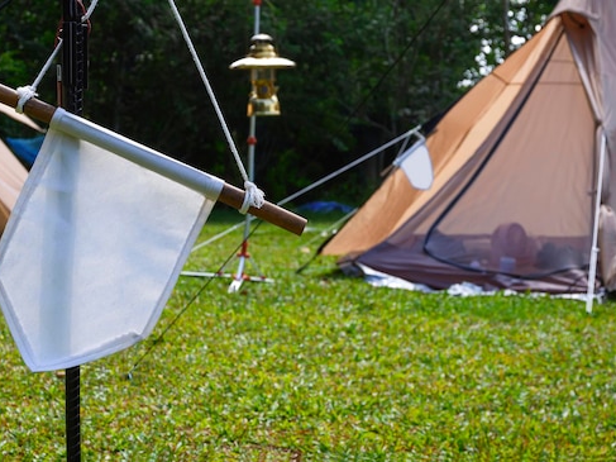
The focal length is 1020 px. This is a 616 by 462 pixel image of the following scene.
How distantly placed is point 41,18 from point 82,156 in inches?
506

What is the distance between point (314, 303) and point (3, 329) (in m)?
1.93

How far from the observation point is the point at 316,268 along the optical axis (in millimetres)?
7903

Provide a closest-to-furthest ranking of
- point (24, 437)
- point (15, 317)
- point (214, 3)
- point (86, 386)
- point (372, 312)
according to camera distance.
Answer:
1. point (15, 317)
2. point (24, 437)
3. point (86, 386)
4. point (372, 312)
5. point (214, 3)

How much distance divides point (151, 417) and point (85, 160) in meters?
1.84

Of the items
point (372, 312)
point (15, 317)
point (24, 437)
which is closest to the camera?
point (15, 317)

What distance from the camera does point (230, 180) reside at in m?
15.3

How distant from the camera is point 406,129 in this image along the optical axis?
15.9m

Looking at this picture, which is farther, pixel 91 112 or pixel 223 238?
pixel 91 112

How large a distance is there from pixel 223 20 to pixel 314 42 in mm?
1449

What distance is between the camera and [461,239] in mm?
7163

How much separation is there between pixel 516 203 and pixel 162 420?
13.4ft

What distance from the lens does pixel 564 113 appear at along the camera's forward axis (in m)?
7.27

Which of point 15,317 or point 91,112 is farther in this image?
point 91,112

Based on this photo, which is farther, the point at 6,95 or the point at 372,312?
the point at 372,312

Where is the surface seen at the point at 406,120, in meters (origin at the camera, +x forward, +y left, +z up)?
(15.79, -1.53, 1.70)

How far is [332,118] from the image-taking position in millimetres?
15402

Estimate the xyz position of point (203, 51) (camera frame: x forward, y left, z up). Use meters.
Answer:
(14.16, 1.46, 2.50)

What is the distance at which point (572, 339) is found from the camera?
212 inches

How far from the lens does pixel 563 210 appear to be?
709cm

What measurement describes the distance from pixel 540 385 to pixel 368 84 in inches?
458

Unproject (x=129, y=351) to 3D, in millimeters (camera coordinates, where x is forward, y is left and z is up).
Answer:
(4844, 848, -571)

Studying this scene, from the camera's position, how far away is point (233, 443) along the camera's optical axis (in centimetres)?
357
